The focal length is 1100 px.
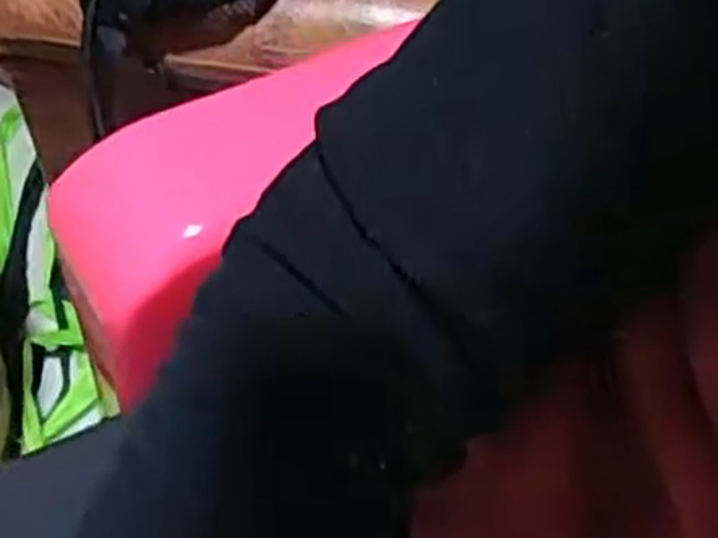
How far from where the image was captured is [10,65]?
0.604 metres

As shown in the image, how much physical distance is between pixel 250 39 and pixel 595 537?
37.0 cm

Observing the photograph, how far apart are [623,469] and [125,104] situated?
1.235ft

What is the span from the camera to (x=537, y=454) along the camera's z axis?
0.858 feet

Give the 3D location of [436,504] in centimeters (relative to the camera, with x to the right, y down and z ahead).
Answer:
(1.8, 5.6, 27.3)

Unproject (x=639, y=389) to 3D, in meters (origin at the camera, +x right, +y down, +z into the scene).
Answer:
(0.061, 0.026, 0.252)

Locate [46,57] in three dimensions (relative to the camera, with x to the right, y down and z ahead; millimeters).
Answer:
(-175, -119, 596)

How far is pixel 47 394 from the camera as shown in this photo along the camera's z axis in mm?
771

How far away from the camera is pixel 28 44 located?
58.7 cm

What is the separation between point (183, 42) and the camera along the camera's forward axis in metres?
0.552

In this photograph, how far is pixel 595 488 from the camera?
10.05 inches

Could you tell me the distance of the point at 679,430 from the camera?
24.8 centimetres

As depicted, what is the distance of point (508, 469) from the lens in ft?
0.869

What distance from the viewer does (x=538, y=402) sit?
0.260 m
